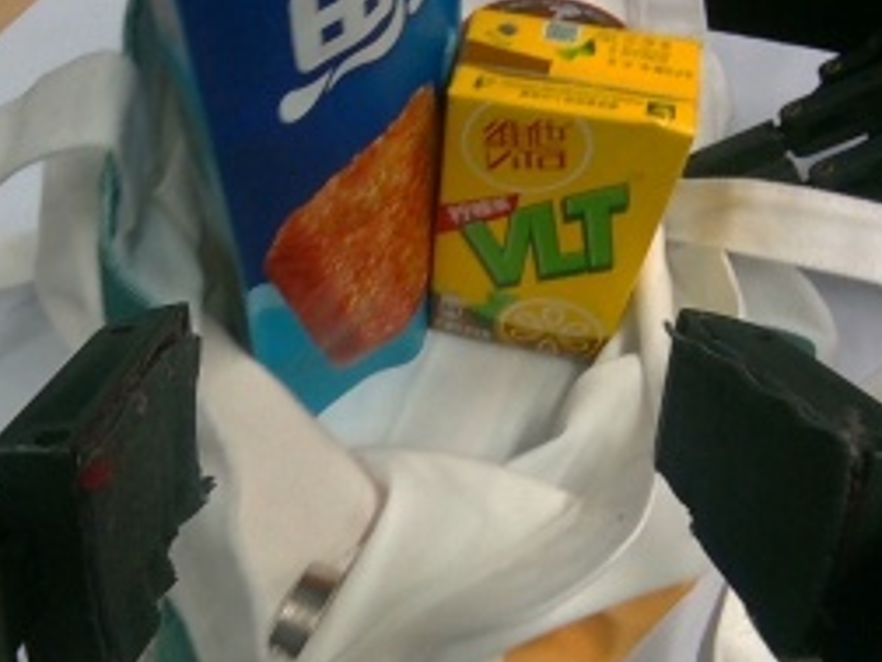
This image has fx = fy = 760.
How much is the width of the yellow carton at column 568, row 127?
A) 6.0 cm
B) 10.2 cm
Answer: A
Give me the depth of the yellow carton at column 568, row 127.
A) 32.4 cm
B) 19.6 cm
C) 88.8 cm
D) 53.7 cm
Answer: B
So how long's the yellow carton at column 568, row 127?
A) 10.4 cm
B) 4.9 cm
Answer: A
